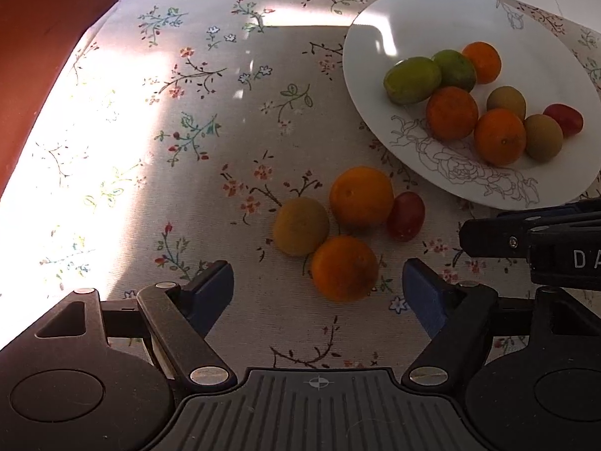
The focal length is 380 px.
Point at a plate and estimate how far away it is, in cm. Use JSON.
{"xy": [407, 23], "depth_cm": 26.3}
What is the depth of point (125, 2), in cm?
28.8
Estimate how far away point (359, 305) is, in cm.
17.7
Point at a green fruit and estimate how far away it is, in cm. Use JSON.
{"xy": [415, 78], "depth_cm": 20.8}
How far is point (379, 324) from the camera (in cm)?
17.2
